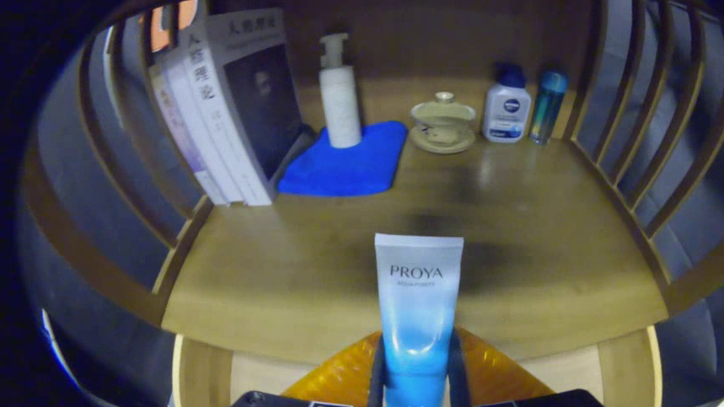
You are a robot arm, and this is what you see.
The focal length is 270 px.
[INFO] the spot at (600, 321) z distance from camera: 12.8 cm.
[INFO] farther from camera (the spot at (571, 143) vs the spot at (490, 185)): The spot at (571, 143).
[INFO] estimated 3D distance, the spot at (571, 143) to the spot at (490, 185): 19.5 cm.
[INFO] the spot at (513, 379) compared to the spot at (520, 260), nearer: The spot at (513, 379).
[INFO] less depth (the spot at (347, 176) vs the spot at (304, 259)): The spot at (304, 259).
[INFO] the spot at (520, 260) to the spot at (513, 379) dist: 14.1 cm.
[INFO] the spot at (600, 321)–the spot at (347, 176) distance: 28.6 cm.
